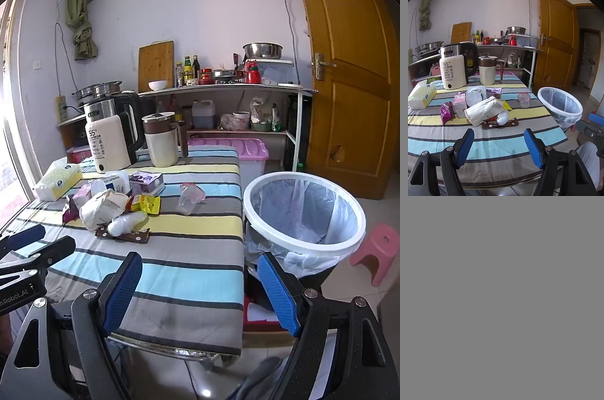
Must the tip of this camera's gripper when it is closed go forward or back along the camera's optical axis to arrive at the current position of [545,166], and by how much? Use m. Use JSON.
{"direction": "back", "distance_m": 0.075}

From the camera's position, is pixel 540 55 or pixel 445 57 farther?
pixel 540 55

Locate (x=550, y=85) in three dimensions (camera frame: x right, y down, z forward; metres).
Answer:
(0.739, -0.222, 1.400)

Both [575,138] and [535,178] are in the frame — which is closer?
[535,178]

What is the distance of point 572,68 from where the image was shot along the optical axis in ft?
4.19

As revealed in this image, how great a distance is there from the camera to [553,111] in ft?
1.01

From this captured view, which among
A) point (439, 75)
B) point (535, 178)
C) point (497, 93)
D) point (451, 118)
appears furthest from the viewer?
point (439, 75)

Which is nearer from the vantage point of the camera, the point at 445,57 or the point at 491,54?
the point at 445,57

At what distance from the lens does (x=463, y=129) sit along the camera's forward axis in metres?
0.21

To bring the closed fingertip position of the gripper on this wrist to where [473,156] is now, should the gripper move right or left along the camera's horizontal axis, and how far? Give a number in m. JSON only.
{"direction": "left", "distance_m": 0.056}

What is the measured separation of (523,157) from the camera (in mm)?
159

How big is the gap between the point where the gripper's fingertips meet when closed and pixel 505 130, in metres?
0.10

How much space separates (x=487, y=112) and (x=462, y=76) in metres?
0.29

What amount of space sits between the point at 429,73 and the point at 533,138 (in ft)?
4.42

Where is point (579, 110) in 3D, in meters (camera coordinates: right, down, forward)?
(0.351, 0.049, 0.337)

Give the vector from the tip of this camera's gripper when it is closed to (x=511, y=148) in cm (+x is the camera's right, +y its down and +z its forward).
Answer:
(2.3, 6.1, 5.0)

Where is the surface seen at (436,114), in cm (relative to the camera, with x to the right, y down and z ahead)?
(-22.9, 5.1, 23.8)

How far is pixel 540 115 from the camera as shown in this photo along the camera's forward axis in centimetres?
28.2

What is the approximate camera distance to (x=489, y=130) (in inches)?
8.45

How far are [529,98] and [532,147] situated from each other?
0.23 m

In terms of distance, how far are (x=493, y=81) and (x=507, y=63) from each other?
978 mm

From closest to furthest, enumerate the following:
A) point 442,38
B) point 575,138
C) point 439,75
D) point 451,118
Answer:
point 451,118 → point 575,138 → point 439,75 → point 442,38

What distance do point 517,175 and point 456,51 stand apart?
48.2 cm

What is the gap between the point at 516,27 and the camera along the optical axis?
98.3cm

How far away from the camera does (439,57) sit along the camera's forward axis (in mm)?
899

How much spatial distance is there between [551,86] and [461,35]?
1.66m

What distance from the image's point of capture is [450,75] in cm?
36.2
